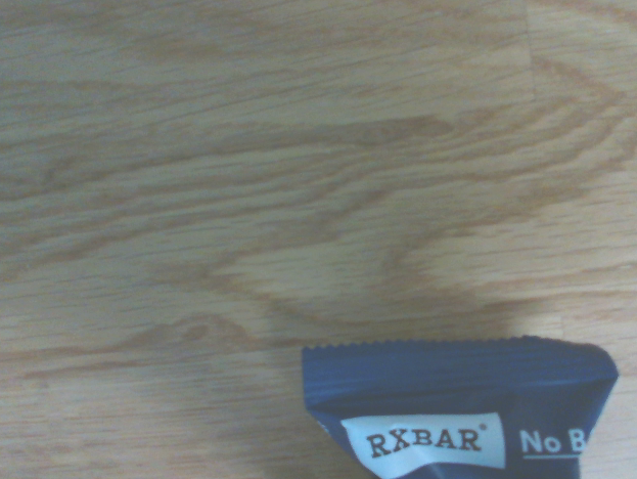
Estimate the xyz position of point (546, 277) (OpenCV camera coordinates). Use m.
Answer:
(0.058, 0.010, 0.159)

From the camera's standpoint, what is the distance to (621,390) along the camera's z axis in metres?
0.16

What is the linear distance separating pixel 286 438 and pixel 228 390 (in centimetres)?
1.9

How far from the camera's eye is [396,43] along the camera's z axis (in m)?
0.16

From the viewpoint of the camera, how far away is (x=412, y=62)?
0.519 ft

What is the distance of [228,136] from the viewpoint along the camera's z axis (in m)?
0.16

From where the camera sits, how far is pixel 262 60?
158 millimetres

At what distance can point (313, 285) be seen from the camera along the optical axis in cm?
15.9

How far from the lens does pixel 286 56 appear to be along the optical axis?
0.16 meters

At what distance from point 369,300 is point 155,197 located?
2.38 inches

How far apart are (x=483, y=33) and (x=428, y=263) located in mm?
60

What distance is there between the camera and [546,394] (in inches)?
4.97

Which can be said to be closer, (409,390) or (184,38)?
(409,390)

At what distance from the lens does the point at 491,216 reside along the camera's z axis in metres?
0.16

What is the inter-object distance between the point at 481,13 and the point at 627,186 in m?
0.06

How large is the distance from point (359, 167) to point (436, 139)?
21mm

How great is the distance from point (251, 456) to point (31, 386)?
0.06 metres

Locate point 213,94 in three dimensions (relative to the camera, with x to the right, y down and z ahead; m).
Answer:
(-0.027, -0.037, 0.158)

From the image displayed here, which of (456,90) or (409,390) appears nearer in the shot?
(409,390)

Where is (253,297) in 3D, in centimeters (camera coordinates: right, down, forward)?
(-1.7, 1.5, 15.9)

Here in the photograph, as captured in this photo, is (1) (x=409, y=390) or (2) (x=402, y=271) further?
(2) (x=402, y=271)
